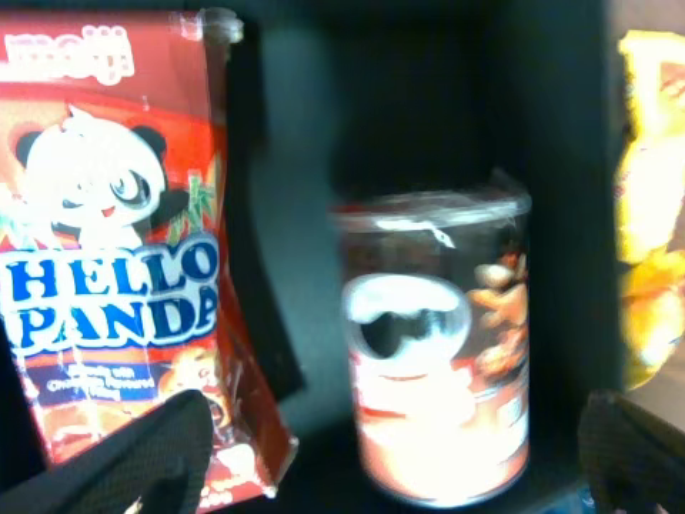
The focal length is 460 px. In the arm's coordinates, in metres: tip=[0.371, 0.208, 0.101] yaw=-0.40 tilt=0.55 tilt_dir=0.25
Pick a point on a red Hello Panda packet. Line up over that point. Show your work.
Red Hello Panda packet: pixel (100, 271)
Spot straight below the gripper: (274, 312)
Offset right in the picture ~ -0.056 m
Offset up in the picture ~ 0.029 m
Picture right, in the arm's axes = (cos(yaw), sin(yaw)) = (cos(-0.40), sin(-0.40)) = (0.921, -0.389)
Picture up, in the arm's axes = (-sin(yaw), cos(yaw)) = (0.389, 0.921)
Move = offset right * picture right + offset up * picture up = -0.056 * (0.921, -0.389) + 0.029 * (0.389, 0.921) = (-0.040, 0.048) m
New position = tip + move = (0.371, 0.208) + (-0.040, 0.048) = (0.331, 0.256) m
Length of the move = sqrt((-0.040)**2 + 0.048**2) = 0.062 m
Lined up before moving (within 0.02 m)? 0.062 >= 0.02, so no
